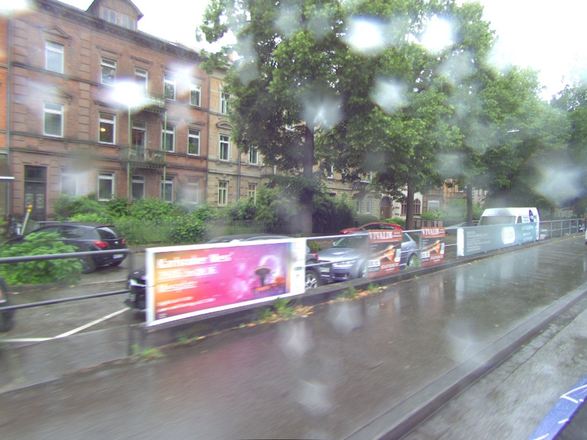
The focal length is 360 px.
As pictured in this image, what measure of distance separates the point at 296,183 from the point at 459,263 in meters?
9.26

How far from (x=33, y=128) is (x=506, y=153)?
32.8 metres

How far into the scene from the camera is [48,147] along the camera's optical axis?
20786 millimetres

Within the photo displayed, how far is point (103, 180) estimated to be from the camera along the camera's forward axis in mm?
23890

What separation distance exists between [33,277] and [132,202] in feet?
56.2

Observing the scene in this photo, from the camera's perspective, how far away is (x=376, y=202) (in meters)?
45.5

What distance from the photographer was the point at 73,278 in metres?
9.68

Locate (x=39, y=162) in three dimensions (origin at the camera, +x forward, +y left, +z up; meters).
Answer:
(20.45, 14.65, 3.15)

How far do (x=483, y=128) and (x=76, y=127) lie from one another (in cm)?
2557

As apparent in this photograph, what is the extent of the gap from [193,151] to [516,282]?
24.8m

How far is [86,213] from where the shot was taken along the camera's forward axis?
16772 millimetres

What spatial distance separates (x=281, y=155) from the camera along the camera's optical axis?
58.3 feet

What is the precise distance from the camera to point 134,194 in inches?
1000

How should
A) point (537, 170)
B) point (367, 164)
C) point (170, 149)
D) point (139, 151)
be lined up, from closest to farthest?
point (367, 164) < point (139, 151) < point (170, 149) < point (537, 170)

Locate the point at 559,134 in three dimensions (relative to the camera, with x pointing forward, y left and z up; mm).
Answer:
(30009, -21365, 6639)

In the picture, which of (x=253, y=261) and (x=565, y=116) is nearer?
(x=253, y=261)

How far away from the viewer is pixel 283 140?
60.6 feet

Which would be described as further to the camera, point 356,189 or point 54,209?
point 356,189

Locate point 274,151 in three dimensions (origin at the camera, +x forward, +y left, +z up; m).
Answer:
(17.80, 0.93, 3.25)

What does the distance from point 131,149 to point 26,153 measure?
833 centimetres

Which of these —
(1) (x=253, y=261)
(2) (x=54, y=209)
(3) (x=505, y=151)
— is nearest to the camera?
(1) (x=253, y=261)

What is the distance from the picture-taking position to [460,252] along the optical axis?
941 cm

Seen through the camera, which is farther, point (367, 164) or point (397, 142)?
point (367, 164)
